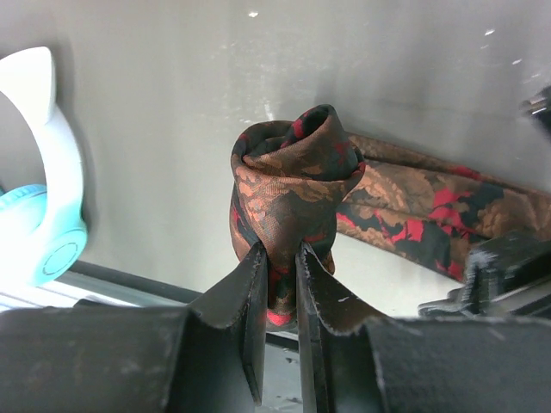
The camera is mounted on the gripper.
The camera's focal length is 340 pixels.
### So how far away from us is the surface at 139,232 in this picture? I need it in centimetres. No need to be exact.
30 centimetres

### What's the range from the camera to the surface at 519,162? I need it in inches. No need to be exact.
8 inches

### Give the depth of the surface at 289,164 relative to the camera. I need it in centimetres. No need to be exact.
12 centimetres

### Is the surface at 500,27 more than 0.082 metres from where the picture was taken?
Yes

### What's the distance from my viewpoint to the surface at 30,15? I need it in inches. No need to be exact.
10 inches

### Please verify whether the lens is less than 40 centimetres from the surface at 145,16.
Yes

